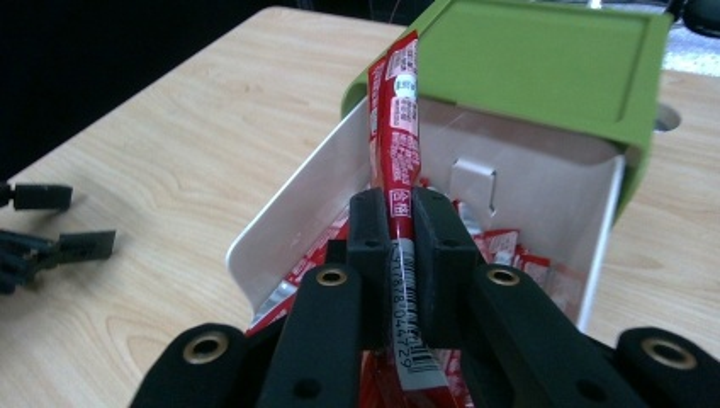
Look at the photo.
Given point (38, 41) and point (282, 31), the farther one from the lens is point (38, 41).
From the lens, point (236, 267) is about 16.5 cm away.
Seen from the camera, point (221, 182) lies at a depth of 35.3 cm.
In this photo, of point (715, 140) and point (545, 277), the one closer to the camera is point (545, 277).
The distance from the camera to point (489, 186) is 21.9 cm.
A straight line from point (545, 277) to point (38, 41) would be 87.6 cm long.
